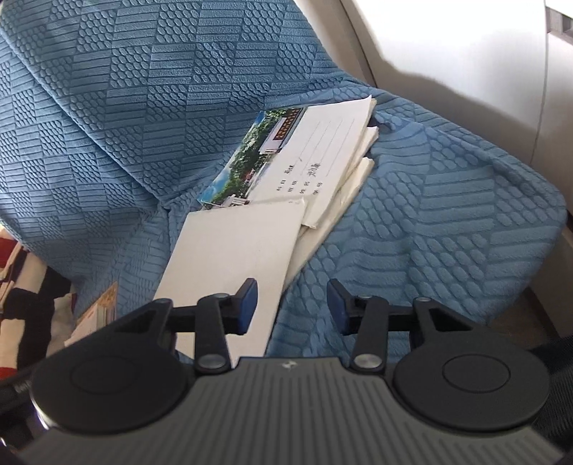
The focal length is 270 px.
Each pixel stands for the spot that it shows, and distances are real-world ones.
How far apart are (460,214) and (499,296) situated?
0.065 meters

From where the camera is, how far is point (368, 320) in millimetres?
79

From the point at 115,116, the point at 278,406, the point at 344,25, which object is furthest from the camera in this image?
the point at 344,25

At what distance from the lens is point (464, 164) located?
171 millimetres

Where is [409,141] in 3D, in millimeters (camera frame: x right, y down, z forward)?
(105, -79, 208)

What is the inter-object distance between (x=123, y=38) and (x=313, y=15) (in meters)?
0.313

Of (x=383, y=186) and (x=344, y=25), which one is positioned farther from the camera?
(x=344, y=25)

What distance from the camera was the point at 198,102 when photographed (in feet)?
1.045

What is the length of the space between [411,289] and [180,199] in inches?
12.79

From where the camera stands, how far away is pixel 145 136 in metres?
0.316

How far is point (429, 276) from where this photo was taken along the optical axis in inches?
5.84

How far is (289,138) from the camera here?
0.293m

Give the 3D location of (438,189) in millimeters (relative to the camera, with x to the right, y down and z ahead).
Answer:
(112, -31, 175)

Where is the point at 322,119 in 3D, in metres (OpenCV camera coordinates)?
(0.037, -0.127, 0.282)

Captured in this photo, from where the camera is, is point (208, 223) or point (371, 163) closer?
point (371, 163)

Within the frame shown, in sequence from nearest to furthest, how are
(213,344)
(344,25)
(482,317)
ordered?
(213,344) → (482,317) → (344,25)

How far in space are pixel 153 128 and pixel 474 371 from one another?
397 mm

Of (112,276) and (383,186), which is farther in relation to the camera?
(112,276)

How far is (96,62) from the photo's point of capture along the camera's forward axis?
0.221 m

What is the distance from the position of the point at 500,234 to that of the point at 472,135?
0.320 ft

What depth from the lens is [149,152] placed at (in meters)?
0.331

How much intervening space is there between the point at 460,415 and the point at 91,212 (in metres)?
0.514

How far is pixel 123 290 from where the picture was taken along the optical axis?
313 mm
